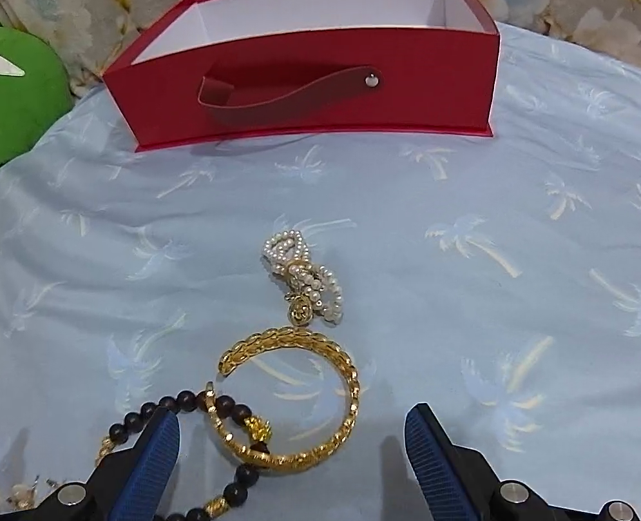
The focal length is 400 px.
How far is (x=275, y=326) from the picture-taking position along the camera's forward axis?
6.76 inches

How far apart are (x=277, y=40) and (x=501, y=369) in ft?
0.848

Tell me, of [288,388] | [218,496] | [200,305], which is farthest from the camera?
[200,305]

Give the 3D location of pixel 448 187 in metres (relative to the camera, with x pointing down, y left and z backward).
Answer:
(-0.047, -0.082, -0.244)

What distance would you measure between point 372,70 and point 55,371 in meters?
0.284

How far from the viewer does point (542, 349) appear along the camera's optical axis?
0.149m

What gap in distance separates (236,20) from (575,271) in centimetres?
49.6

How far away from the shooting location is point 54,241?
24.8cm

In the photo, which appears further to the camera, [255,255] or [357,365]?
[255,255]

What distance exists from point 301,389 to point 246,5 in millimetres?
498

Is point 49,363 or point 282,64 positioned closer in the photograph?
point 49,363

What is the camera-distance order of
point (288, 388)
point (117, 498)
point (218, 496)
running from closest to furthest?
point (117, 498)
point (218, 496)
point (288, 388)

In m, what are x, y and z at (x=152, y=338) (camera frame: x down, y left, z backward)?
(0.035, 0.078, -0.172)

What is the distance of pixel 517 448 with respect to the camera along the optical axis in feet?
0.390

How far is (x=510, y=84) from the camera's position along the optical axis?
0.356m

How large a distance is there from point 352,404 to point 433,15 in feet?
1.607

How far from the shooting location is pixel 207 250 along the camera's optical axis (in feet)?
0.710

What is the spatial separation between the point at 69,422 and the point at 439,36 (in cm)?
31.9

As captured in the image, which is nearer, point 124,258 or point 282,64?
point 124,258

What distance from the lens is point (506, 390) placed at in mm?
137

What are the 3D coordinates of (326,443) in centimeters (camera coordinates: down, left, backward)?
(6.2, -0.3, -12.6)

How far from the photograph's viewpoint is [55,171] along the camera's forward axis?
35.7 centimetres

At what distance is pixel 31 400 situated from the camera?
0.149 m
